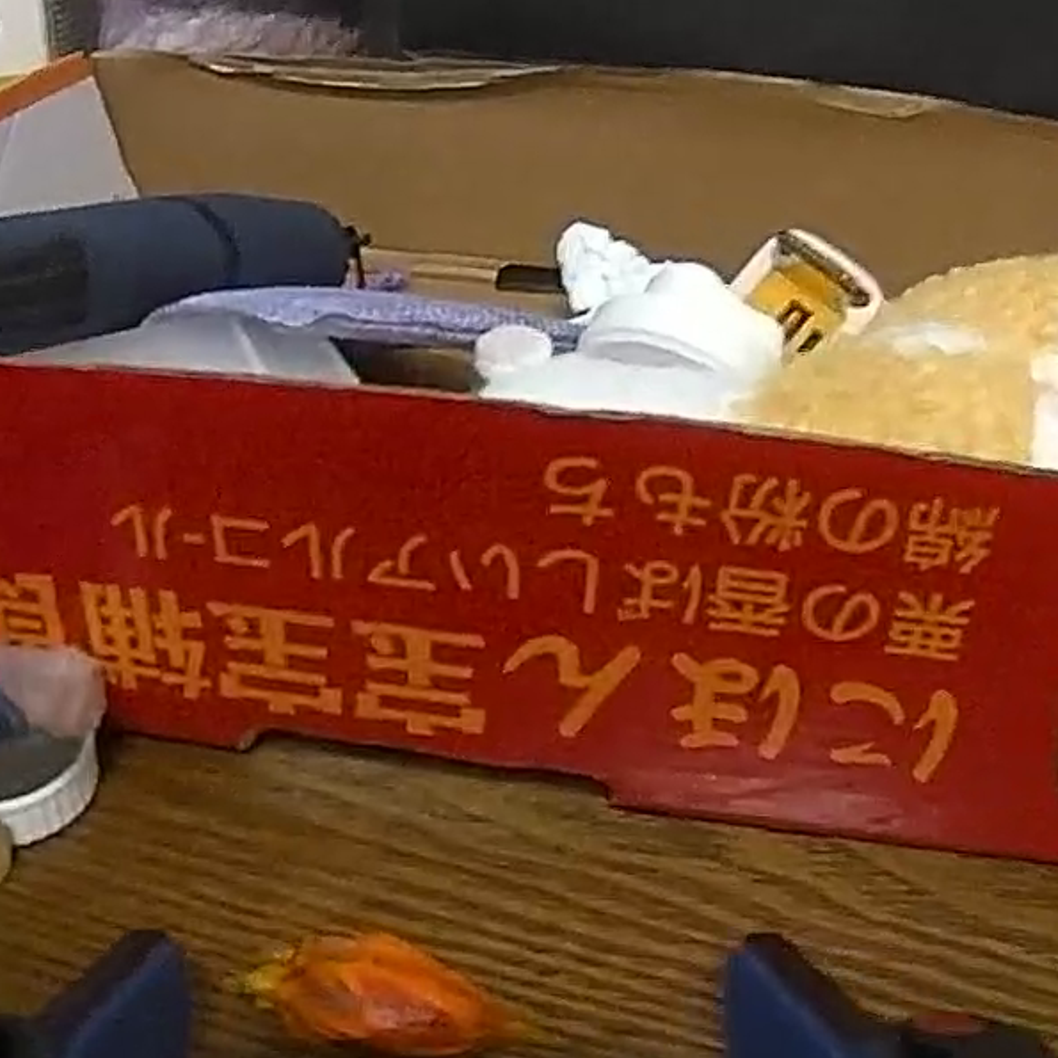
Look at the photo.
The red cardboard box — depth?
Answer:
18.3 cm
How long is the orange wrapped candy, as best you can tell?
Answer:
3.5 cm
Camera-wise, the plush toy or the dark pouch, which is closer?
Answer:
The plush toy
